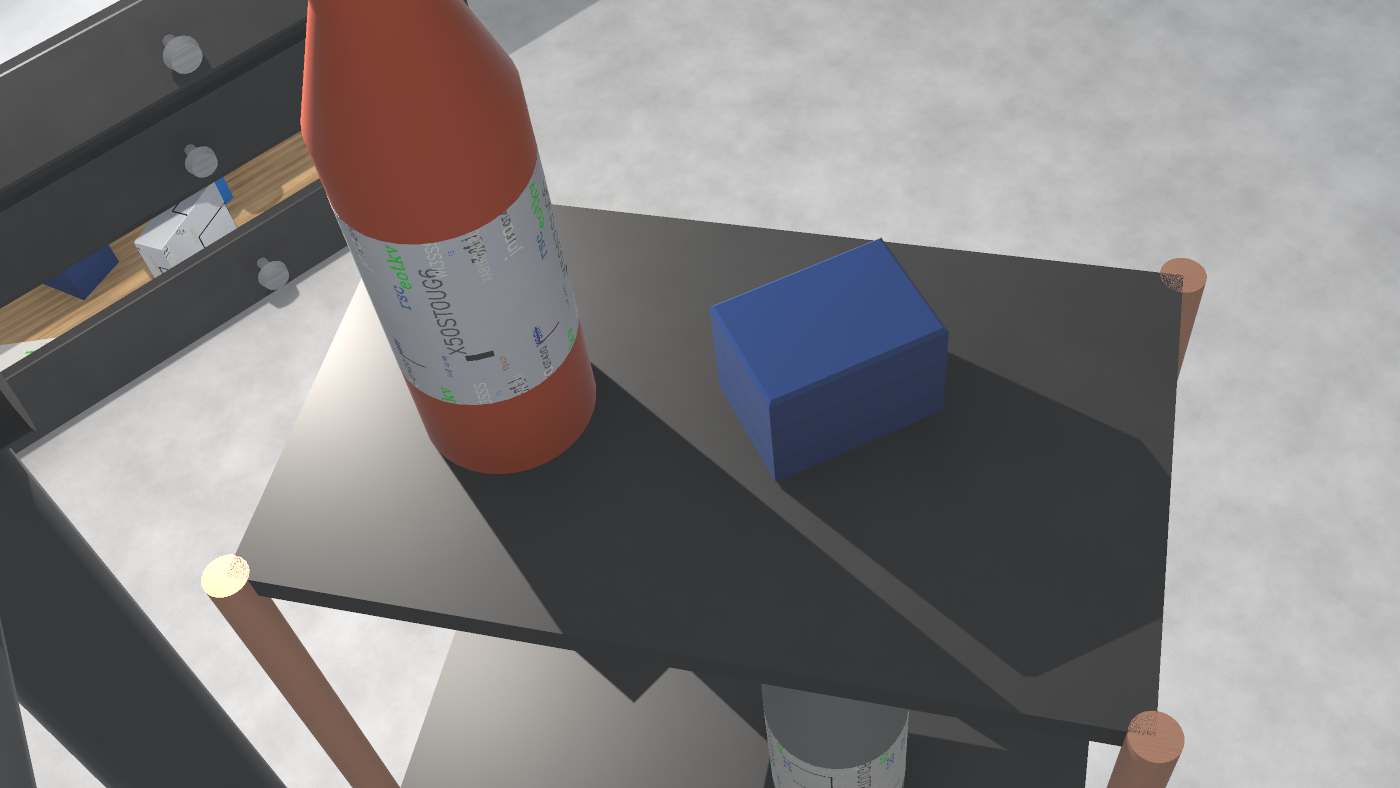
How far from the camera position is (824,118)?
4.886 ft

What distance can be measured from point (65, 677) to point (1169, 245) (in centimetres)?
106.5

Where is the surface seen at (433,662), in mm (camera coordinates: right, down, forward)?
(-210, 211, 1178)

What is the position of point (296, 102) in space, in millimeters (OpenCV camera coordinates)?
(-367, -265, 1362)

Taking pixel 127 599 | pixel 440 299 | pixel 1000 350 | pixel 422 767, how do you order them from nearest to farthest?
pixel 440 299 → pixel 1000 350 → pixel 127 599 → pixel 422 767

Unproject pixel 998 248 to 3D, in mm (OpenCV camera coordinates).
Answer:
(274, -133, 1372)

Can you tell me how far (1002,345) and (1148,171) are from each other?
3.205 feet

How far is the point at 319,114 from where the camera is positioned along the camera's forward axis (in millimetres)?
382

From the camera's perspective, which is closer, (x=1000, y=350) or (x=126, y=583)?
(x=1000, y=350)

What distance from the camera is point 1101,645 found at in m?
0.441

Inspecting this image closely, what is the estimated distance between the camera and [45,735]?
1171mm

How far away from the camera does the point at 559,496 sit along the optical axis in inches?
19.23

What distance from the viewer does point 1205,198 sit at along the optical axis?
1385 millimetres

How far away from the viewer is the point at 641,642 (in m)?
0.455

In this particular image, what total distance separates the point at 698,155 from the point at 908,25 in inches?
10.89

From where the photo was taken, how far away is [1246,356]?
4.195 feet

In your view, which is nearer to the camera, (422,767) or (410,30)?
(410,30)

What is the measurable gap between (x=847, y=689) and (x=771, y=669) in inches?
0.92

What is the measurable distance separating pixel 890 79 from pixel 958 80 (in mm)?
68

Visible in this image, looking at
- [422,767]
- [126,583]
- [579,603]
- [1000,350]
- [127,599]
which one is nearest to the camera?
[579,603]

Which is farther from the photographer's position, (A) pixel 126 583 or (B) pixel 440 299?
(A) pixel 126 583

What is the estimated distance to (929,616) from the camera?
452 millimetres

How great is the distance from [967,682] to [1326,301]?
998 millimetres
